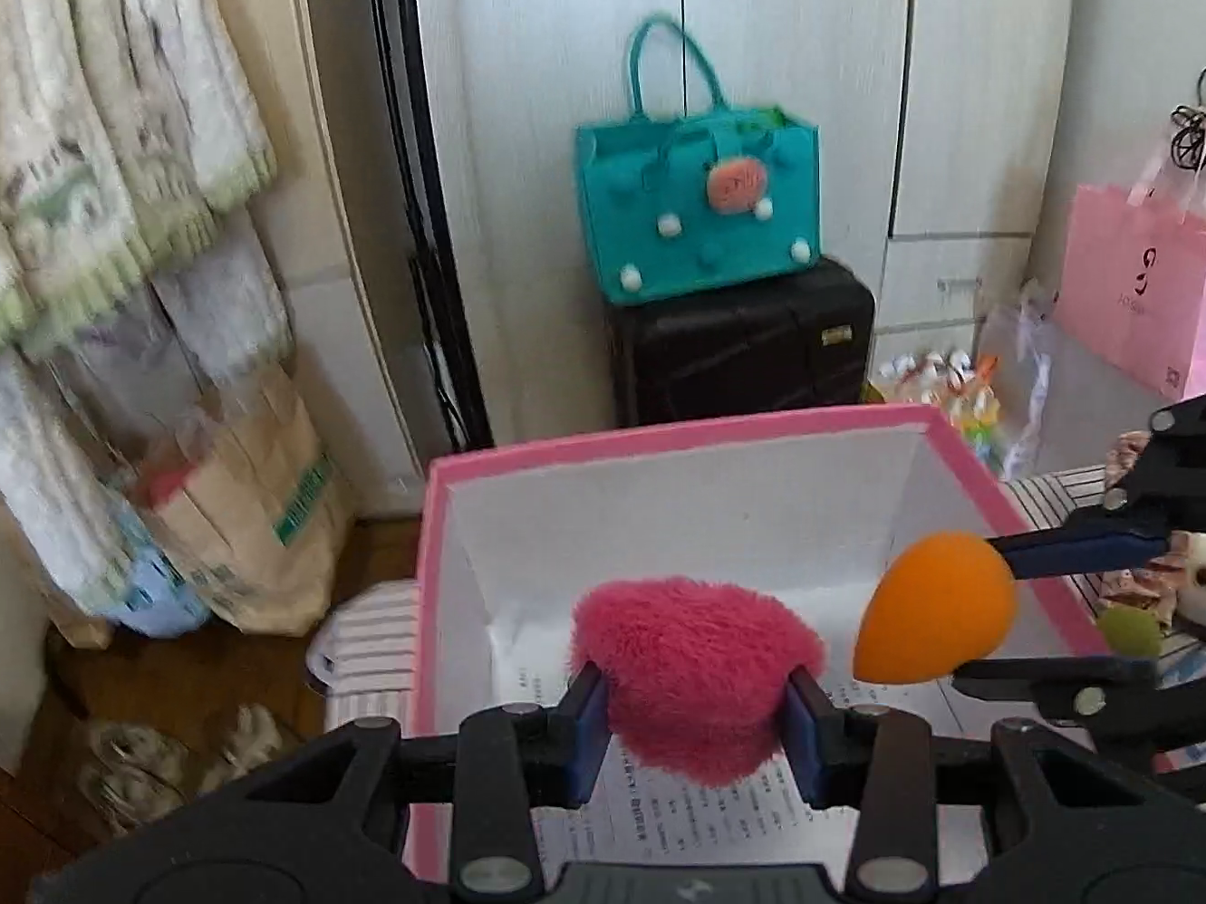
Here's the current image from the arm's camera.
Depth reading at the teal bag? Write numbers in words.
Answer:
Seventy-four centimetres.
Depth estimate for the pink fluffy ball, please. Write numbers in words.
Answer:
Fourteen centimetres.
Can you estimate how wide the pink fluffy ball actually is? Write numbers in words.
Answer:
Five centimetres.
